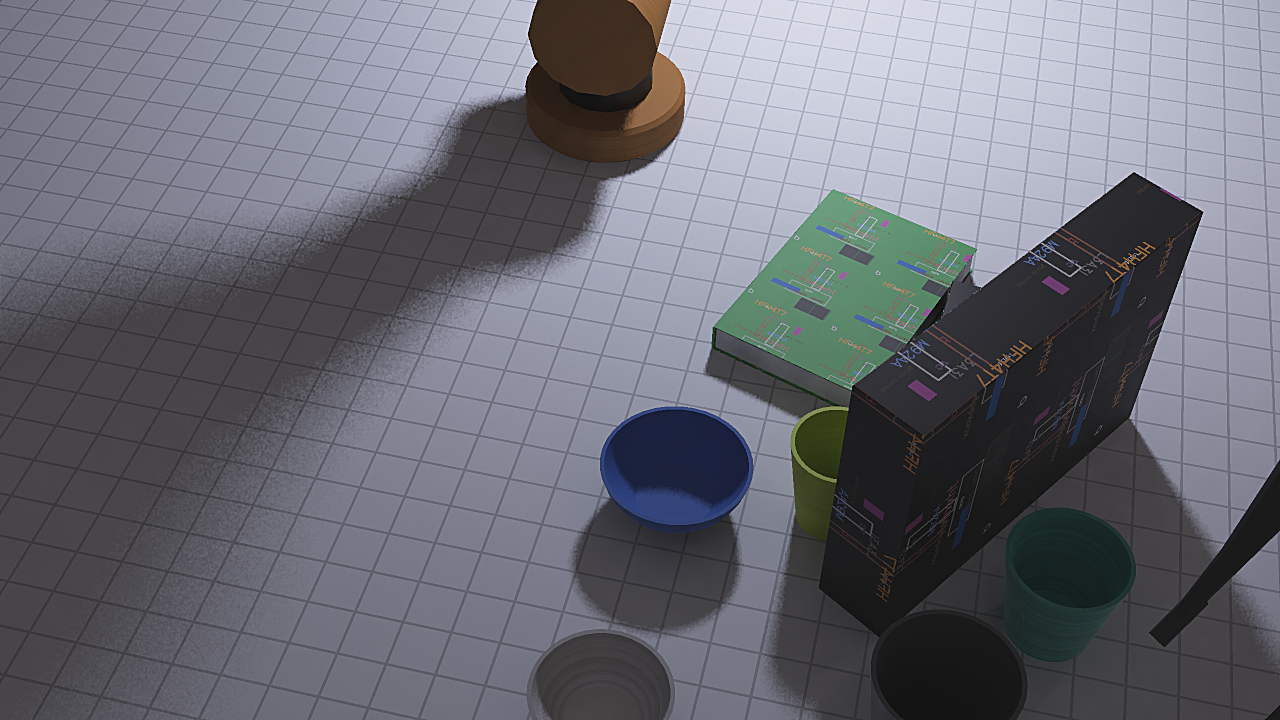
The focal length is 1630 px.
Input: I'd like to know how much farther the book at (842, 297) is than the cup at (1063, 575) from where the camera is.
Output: Along the optical axis, the book at (842, 297) lies beyond the cup at (1063, 575) by 174 millimetres.
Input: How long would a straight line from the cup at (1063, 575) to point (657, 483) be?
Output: Going straight from the cup at (1063, 575) to point (657, 483) covers 287 millimetres.
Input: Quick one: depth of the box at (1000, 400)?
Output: The box at (1000, 400) has a depth from the camera of 991 millimetres.
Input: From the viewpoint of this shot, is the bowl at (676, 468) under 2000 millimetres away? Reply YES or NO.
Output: YES
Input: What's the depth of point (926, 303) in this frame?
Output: The camera sees point (926, 303) at a depth of 1267 millimetres.
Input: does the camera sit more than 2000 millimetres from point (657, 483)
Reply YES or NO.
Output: NO
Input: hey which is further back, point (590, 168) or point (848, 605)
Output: In terms of distance to the camera, between point (590, 168) and point (848, 605) the larger belongs to point (590, 168).
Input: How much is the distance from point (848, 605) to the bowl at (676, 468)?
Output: The distance separating point (848, 605) and the bowl at (676, 468) is roughly 165 millimetres.
